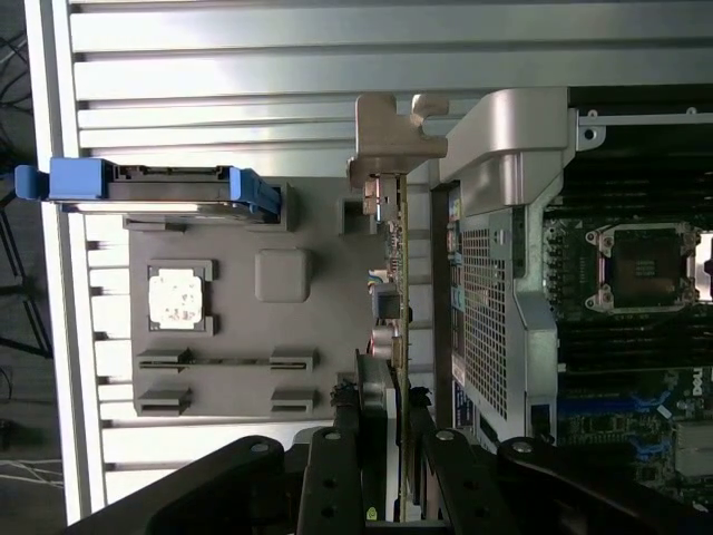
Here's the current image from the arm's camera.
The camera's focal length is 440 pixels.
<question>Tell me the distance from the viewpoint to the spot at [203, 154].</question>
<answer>14.9 inches</answer>
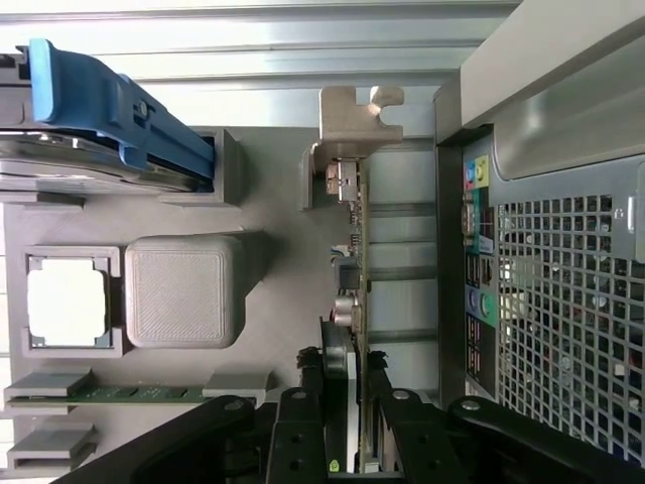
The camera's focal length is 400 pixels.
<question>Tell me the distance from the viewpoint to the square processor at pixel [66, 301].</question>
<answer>8.8 inches</answer>
